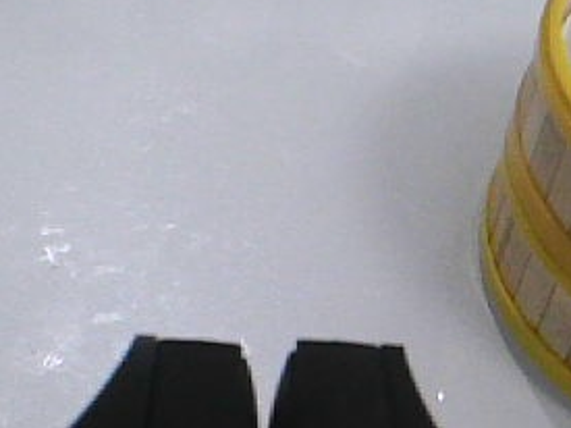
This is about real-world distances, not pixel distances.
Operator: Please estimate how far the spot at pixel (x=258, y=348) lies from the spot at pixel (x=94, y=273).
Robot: 3.4 inches
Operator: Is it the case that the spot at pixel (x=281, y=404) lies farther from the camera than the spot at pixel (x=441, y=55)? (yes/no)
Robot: no
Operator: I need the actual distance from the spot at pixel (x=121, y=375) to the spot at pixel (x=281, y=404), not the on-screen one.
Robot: 0.7 inches
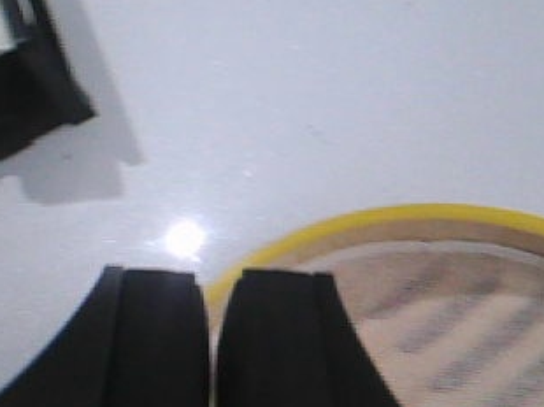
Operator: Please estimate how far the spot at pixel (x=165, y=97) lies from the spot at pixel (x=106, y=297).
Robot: 14.7 inches
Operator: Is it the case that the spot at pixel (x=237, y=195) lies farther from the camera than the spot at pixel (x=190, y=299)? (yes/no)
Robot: yes
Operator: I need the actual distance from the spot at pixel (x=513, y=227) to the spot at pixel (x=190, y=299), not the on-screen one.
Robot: 7.5 inches
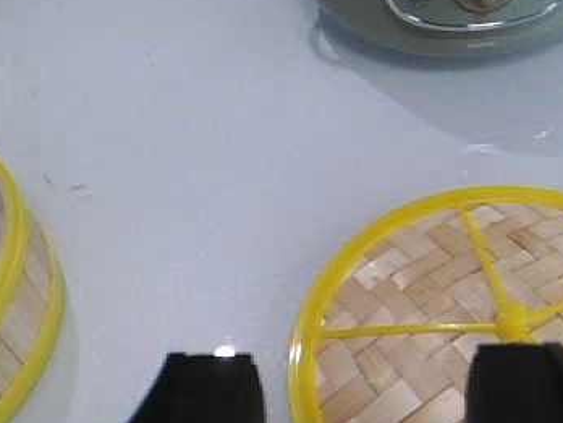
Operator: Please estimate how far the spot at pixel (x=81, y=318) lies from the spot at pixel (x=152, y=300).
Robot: 1.6 inches
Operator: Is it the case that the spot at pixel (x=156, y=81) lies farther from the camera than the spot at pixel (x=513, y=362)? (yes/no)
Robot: yes
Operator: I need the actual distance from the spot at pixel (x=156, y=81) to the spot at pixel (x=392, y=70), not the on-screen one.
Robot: 6.7 inches
